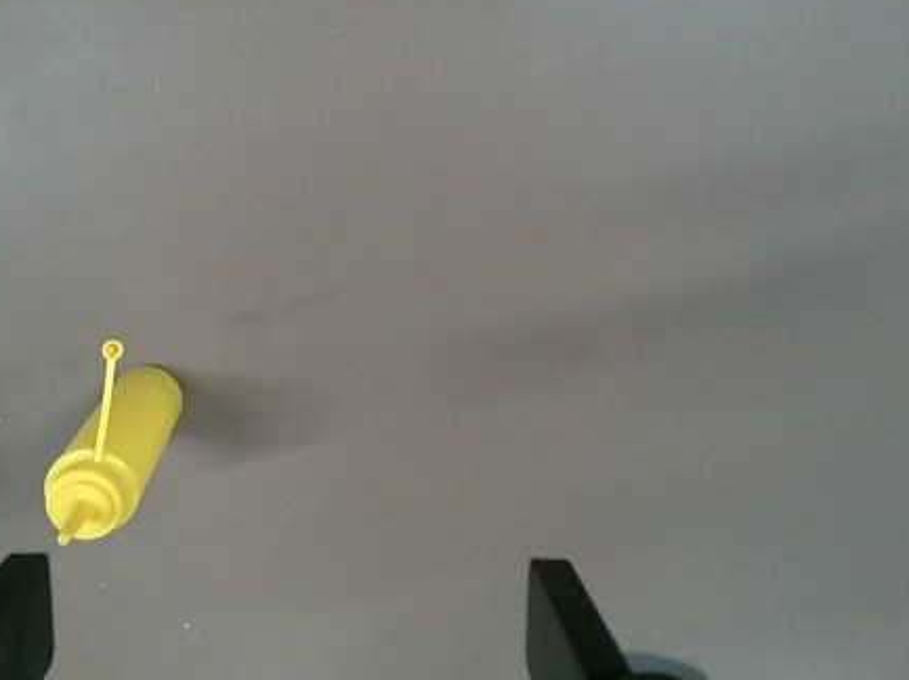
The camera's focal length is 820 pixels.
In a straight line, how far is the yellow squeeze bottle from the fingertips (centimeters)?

25.8 cm

